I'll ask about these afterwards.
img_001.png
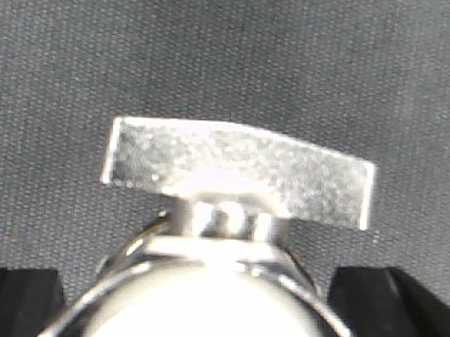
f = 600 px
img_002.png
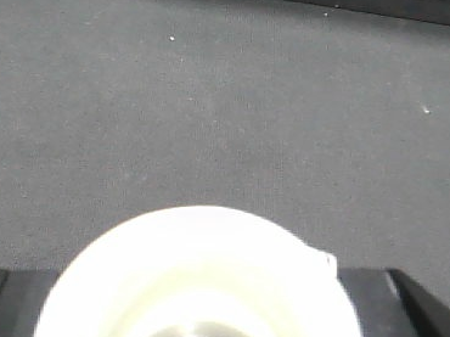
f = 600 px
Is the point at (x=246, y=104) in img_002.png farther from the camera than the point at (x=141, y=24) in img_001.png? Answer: Yes
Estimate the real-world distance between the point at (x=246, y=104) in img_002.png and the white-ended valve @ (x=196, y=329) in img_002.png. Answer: 22.8 inches
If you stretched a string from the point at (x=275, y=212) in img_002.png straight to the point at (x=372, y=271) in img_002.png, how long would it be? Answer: 18.4 inches
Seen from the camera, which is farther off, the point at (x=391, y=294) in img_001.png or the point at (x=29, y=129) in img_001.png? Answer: The point at (x=29, y=129) in img_001.png
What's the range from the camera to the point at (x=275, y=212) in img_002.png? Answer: 22.9 inches
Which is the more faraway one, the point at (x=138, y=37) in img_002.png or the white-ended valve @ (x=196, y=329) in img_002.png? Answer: The point at (x=138, y=37) in img_002.png
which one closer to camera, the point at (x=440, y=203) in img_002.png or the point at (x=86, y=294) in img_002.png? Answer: The point at (x=86, y=294) in img_002.png
